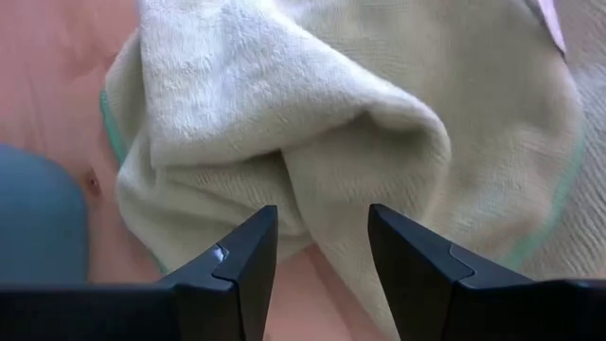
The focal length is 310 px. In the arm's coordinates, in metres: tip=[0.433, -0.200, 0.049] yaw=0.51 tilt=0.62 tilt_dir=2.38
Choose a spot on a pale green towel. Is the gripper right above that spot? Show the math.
Pale green towel: at (312, 123)
Going straight down, the gripper lands at: (337, 225)
Offset right in the picture ≈ -0.005 m
Offset up in the picture ≈ 0.032 m
Picture right, in the arm's axes = (cos(yaw), sin(yaw)) = (cos(0.51), sin(0.51)) = (0.873, 0.488)
Picture up, in the arm's axes = (-sin(yaw), cos(yaw)) = (-0.488, 0.873)
Move = offset right * picture right + offset up * picture up = -0.005 * (0.873, 0.488) + 0.032 * (-0.488, 0.873) = (-0.020, 0.025) m
Goal = tip + move = (0.433, -0.200) + (-0.020, 0.025) = (0.413, -0.175) m
Distance to move = sqrt((-0.020)^2 + 0.025^2) = 0.032 m
Lined up (within 0.02 m)? 0.032 >= 0.02, so no
